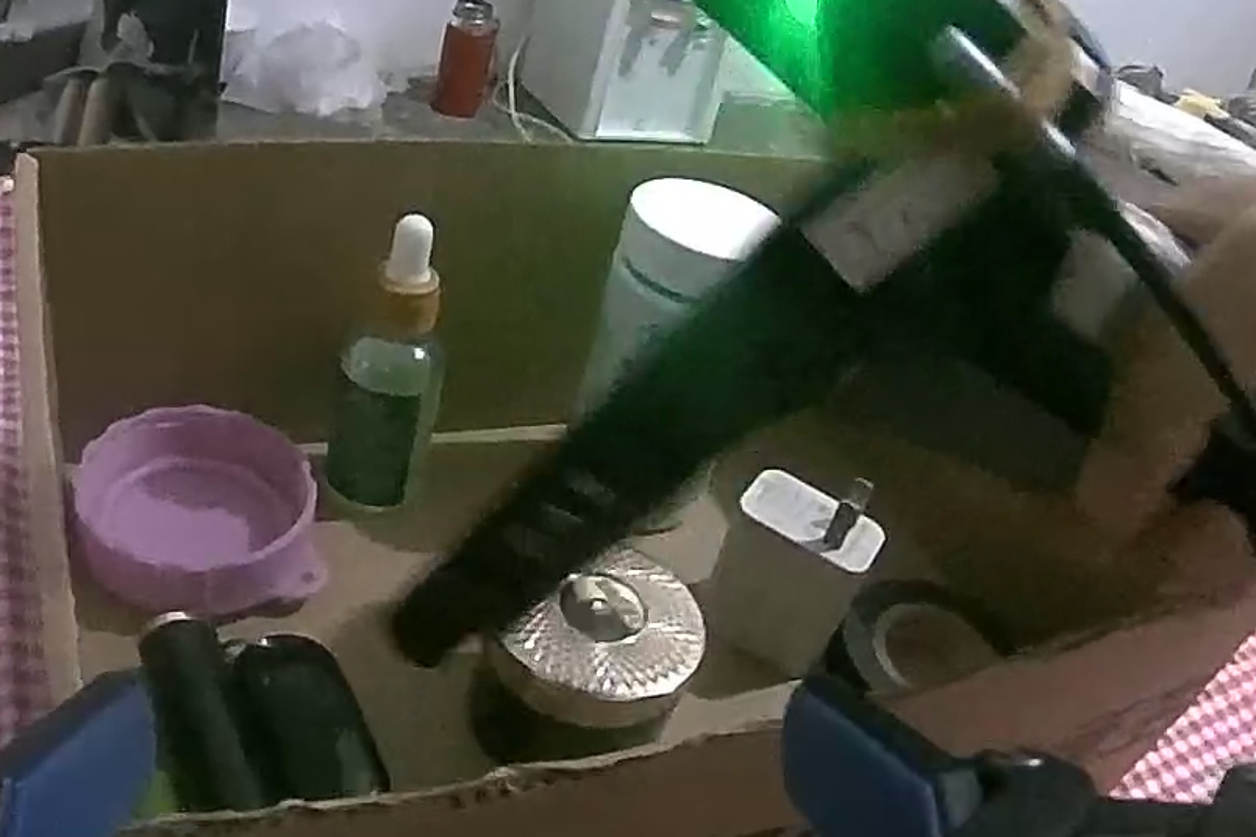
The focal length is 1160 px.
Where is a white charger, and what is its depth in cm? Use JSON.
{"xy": [800, 548], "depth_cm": 32.4}
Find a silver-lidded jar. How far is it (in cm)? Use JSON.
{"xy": [597, 633], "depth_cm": 29.0}
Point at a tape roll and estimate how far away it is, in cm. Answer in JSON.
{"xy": [919, 633], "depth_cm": 34.8}
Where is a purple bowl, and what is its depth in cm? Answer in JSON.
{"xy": [191, 509], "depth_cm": 34.8}
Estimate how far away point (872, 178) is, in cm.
17.6
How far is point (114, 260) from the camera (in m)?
0.328
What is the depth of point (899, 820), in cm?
10.4
